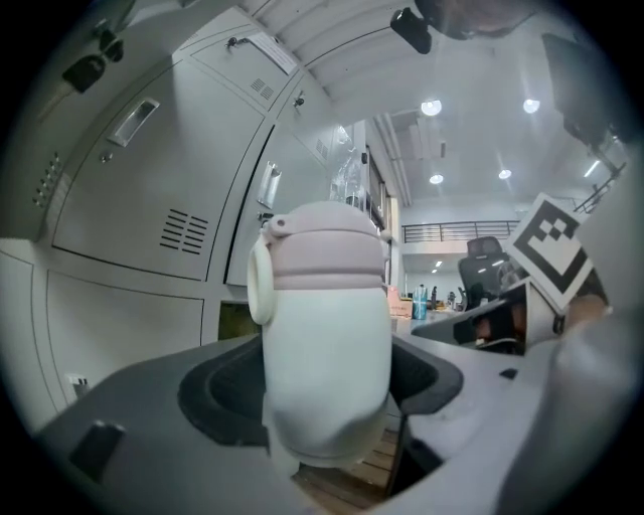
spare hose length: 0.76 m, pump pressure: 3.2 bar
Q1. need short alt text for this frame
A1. Pale insulated bottle between gripper jaws

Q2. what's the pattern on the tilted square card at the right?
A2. It's a black and white blocky fiducial-style marker with a white border.

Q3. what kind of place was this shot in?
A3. an indoor office or workshop with lockers

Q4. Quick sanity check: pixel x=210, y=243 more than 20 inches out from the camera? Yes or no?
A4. no

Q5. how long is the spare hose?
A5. The spare hose is 0.76 m long.

